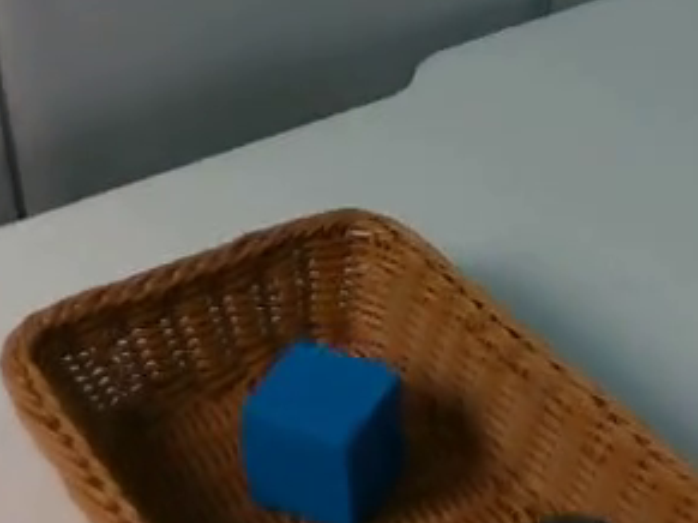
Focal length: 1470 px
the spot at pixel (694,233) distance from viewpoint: 79 cm
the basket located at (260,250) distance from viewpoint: 67 cm
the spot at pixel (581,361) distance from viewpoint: 70 cm
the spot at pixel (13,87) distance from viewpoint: 83 cm
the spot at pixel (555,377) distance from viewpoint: 59 cm
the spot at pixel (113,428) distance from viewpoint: 65 cm
